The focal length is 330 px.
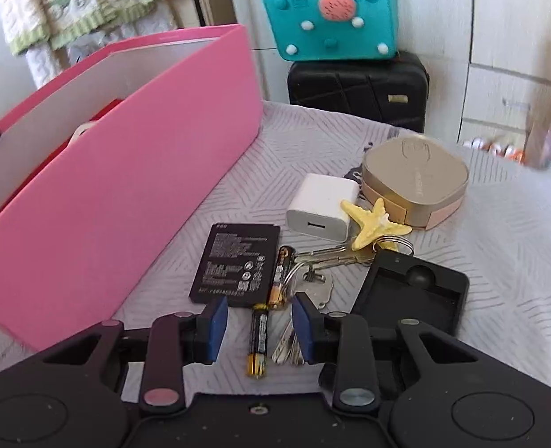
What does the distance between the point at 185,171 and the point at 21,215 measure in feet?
0.42

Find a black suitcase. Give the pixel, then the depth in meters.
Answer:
[360,90], 0.737 meters

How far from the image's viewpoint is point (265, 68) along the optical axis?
102.0cm

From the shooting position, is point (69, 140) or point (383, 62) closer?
point (69, 140)

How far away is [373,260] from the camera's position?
20.3 cm

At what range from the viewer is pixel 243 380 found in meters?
0.17

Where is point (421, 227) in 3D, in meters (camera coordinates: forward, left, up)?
(0.214, -0.101, -0.002)

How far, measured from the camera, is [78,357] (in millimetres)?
72

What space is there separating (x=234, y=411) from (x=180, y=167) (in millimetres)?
199

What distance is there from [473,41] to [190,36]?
2.748 feet

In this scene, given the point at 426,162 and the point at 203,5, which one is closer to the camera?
the point at 426,162

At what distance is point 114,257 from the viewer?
19.0 centimetres

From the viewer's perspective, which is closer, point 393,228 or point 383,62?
point 393,228

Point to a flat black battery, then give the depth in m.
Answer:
(236, 264), 0.212 m

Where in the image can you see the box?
(107,194)

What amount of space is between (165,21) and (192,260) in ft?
3.83

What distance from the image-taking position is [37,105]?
27.1 cm

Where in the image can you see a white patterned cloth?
[520, 257]

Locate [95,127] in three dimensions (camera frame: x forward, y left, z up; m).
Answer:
(0.154, 0.096, 0.053)

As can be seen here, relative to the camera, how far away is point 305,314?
10.6 cm

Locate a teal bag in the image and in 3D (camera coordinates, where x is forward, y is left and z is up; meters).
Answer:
(333,16), at (0.637, -0.138, 0.470)

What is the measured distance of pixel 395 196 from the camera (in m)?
0.21
